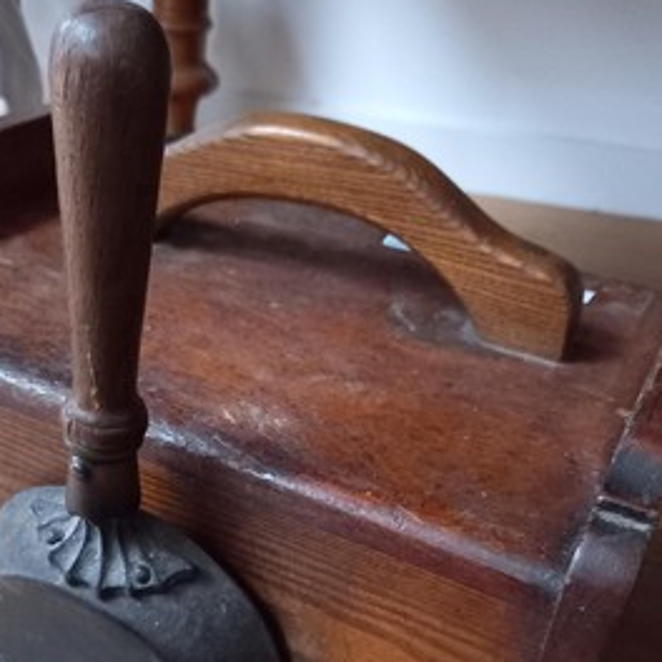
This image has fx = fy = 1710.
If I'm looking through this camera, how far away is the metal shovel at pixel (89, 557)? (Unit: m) That's 0.599 m.
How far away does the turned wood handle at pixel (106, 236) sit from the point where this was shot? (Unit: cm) About 53.5 cm from the camera.
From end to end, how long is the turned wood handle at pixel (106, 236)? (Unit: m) Maybe 0.160 m.
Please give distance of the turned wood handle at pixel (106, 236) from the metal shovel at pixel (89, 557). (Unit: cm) Around 12.1 cm, point to point.
